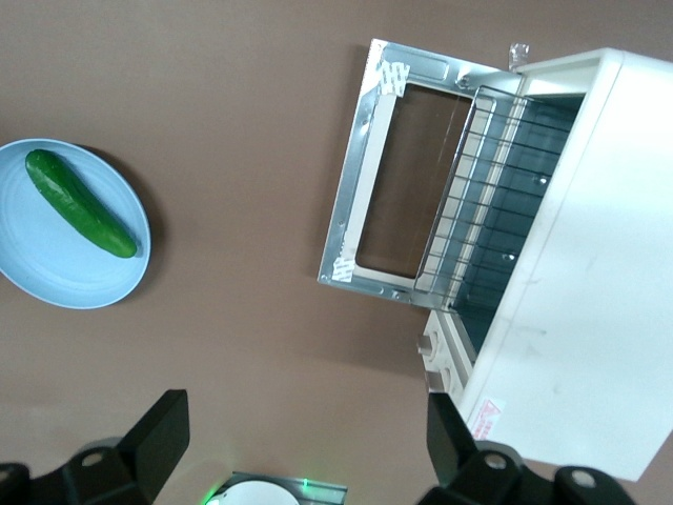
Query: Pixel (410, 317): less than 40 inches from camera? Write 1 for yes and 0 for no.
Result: 1
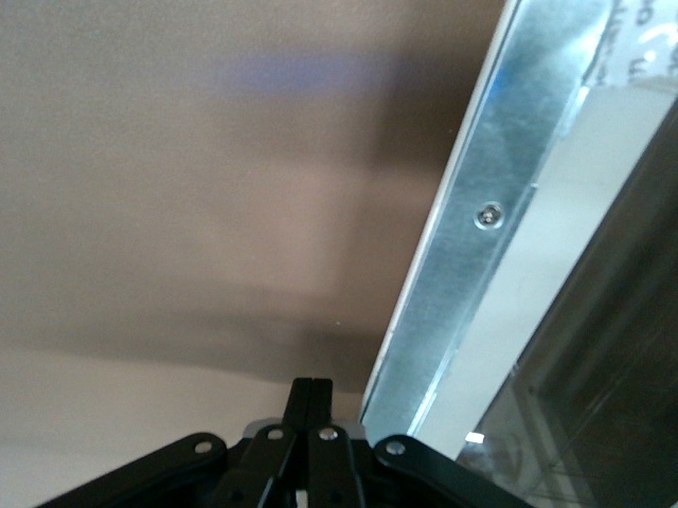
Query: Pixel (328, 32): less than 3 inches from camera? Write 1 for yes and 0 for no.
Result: 0
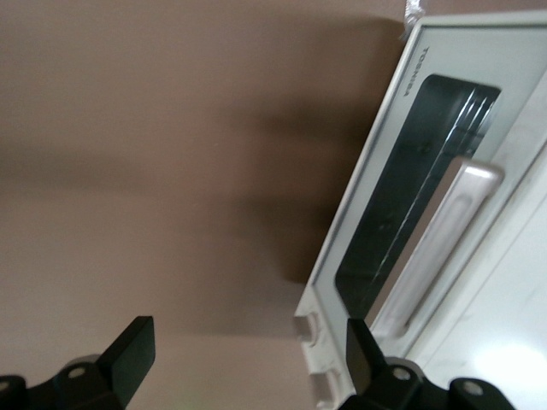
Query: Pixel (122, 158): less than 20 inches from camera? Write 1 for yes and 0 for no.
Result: 1
